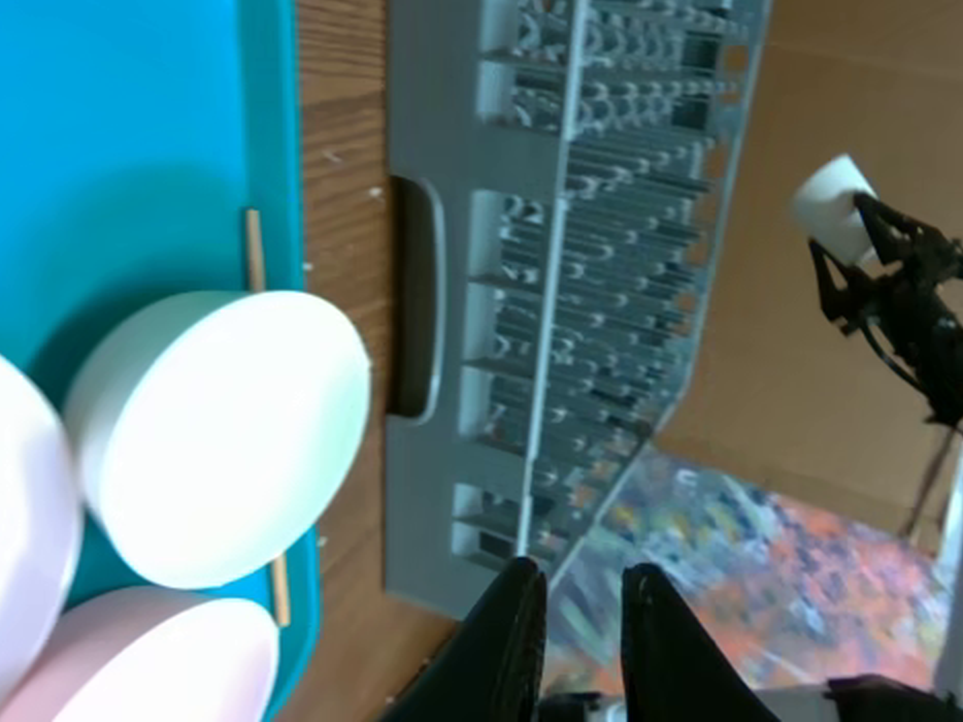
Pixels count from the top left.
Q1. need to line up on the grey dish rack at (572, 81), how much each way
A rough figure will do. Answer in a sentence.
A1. Aligning the claw with the grey dish rack at (572, 81) in the end effector's frame takes 0 inches to the left and 2 inches up.

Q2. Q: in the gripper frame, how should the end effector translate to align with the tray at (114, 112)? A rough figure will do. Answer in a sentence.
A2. To line the gripper up with the tray at (114, 112), it should move 6 inches to the left and 2 inches up.

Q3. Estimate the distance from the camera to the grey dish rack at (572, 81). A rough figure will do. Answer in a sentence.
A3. The distance from the camera to the grey dish rack at (572, 81) is 12 inches.

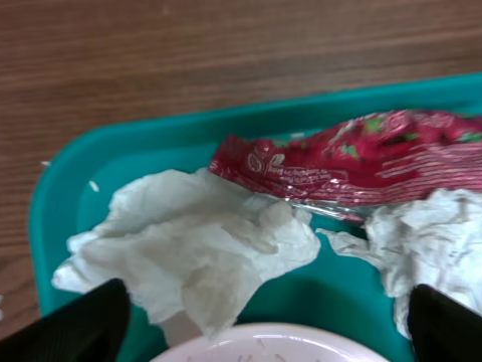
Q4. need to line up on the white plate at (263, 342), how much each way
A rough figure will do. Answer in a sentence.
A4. Aligning the claw with the white plate at (263, 342) in the end effector's frame takes 0 inches to the left and 3 inches down.

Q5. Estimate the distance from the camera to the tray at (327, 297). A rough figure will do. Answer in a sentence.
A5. The distance from the camera to the tray at (327, 297) is 7 inches.

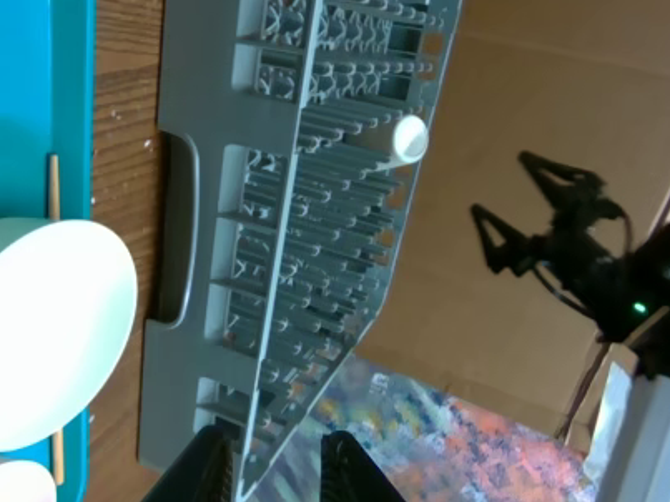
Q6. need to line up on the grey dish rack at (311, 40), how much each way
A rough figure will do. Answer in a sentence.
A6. Aligning the claw with the grey dish rack at (311, 40) in the end effector's frame takes 1 inch to the right and 2 inches up.

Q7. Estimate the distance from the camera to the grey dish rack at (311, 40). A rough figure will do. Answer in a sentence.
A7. The distance from the camera to the grey dish rack at (311, 40) is 12 inches.

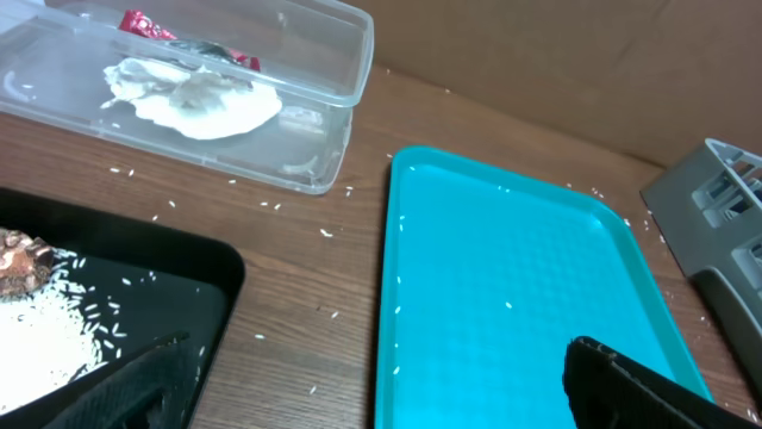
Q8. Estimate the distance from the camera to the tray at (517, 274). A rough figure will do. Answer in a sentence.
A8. The distance from the camera to the tray at (517, 274) is 15 inches.

